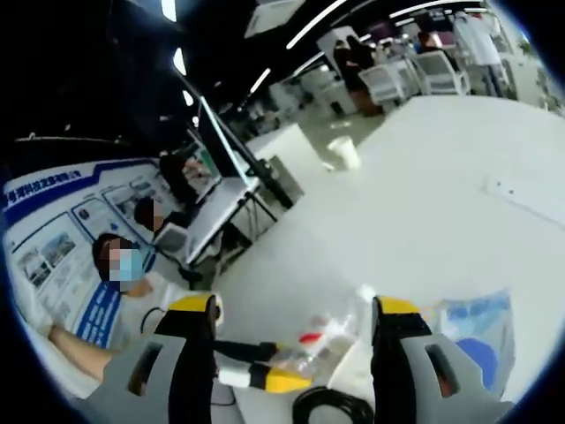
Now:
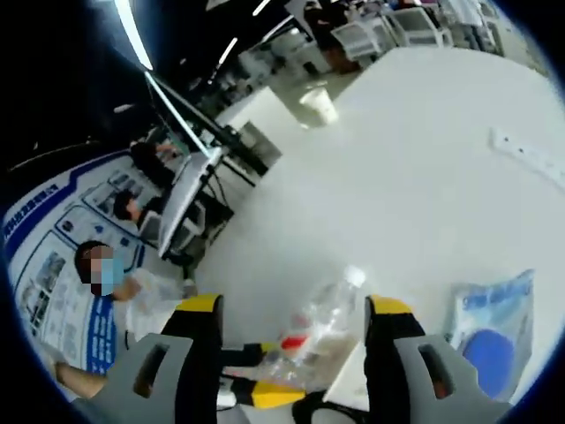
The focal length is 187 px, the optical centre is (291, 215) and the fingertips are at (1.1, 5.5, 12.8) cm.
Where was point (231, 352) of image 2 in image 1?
[248, 346]
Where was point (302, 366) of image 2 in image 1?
[315, 358]
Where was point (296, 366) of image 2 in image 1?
[309, 358]
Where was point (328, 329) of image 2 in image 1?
[342, 331]
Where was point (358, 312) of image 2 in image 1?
[366, 319]
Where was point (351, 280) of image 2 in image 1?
[362, 295]
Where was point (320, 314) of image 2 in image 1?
[336, 316]
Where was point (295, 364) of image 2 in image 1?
[308, 356]
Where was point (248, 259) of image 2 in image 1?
[268, 278]
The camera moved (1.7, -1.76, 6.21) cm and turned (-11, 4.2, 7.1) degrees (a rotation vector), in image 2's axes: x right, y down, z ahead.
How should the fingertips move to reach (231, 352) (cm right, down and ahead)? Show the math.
Match in image 1: (248, 346)
Lens distortion: large, but it has little effect on this depth
Without the rotation = (248, 346) rotated by (11, -4.2, -7.1) degrees = (252, 304)
Parallax in y = 304 - 352 = -48 px
Pixels from centre = 304 - 215 = 89 px
Depth = (focal length * move down - pixels from centre * move ahead) / parallax = (187 * (-1.76) - 89 * 6.21) / (-48) = (-329.12 - 552.69) / (-48) = -881.81 / (-48) = 18.4 cm
Right of the camera: about -7.6 cm
Down from the camera: about 17.5 cm
Offset = (right, down, depth) - fingertips = (-7.6, 17.5, 18.4) - (1.1, 5.5, 12.8) = (-8.7, 12.0, 5.6) cm
Between the fingers? no
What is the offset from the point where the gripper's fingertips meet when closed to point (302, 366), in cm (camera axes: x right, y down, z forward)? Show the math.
Match in image 1: (315, 358)
Lens distortion: too large to triangulate
Depth by eye: about 13.8 cm
Right of the camera: about 1.1 cm
Down from the camera: about 14.6 cm
Offset = (right, down, depth) - fingertips = (1.1, 14.6, 13.8) - (1.1, 5.5, 12.8) = (0.0, 9.1, 1.0) cm
Between the fingers? no
